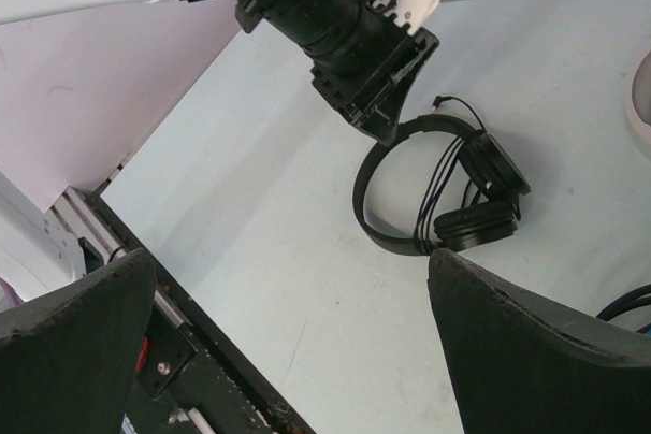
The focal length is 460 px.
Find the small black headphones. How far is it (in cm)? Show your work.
Position in the image: (473, 226)
Edges: (375, 241), (499, 146)
Apparent span = √((499 - 375)² + (241 - 146)²) = 156 px
Actual span ≈ 14.2 cm
Depth = focal length · actual span / apparent span = 460 · 14.2 / 156 = 41.9 cm
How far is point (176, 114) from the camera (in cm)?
72.6
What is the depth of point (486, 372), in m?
0.105
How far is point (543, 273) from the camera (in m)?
0.404
